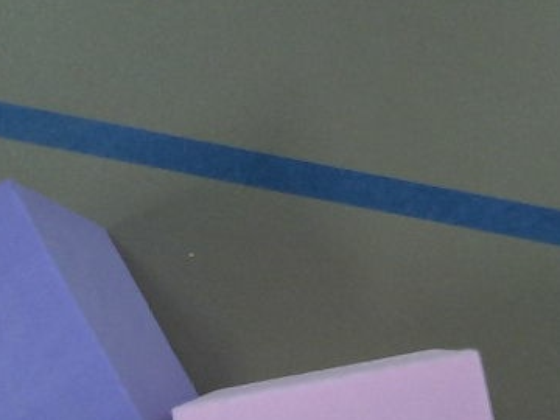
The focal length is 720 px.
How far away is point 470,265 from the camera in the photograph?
7.82 inches

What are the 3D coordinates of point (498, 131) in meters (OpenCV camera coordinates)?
(0.062, -0.022, 0.205)

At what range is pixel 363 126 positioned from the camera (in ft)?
0.682

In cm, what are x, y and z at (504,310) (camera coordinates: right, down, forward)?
(6.3, 2.8, 19.6)

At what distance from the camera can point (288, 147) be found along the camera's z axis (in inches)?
8.20

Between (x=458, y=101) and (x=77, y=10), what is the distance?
113 mm

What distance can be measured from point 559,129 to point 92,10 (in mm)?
139

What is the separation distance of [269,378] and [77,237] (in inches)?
2.56

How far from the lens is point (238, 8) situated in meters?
0.217

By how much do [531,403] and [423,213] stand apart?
60 millimetres

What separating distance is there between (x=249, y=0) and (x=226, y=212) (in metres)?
0.062

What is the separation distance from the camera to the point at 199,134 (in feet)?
0.692

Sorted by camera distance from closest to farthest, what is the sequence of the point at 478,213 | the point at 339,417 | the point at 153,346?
1. the point at 339,417
2. the point at 153,346
3. the point at 478,213

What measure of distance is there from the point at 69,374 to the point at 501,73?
14.3 cm

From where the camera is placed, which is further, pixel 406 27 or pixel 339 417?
pixel 406 27

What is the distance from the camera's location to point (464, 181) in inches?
8.00

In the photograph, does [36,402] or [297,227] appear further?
[297,227]

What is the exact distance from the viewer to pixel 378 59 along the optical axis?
0.692 feet

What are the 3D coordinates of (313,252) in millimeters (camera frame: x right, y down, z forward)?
(9, 12, 203)

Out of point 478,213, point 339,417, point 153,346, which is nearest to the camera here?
point 339,417

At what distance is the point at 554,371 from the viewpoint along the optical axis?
7.56 inches

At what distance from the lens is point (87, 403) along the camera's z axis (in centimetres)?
13.8

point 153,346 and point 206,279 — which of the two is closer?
point 153,346
